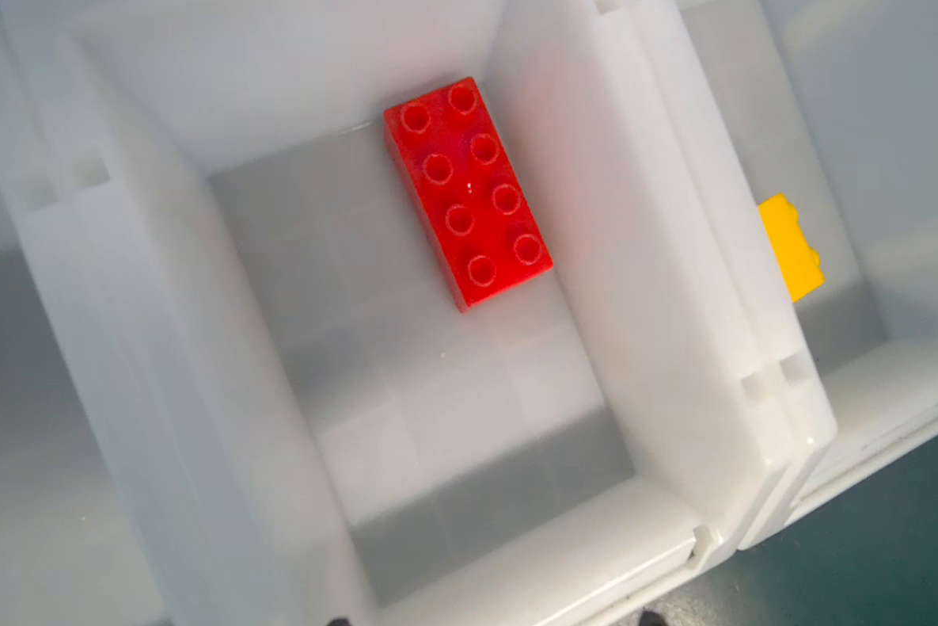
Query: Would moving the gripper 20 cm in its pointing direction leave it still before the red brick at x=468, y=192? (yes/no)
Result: no
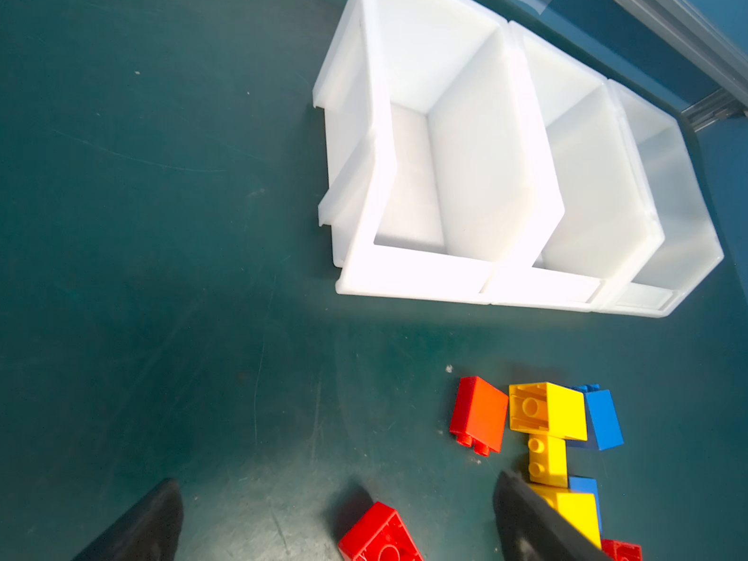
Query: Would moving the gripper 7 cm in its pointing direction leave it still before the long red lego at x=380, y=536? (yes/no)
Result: no
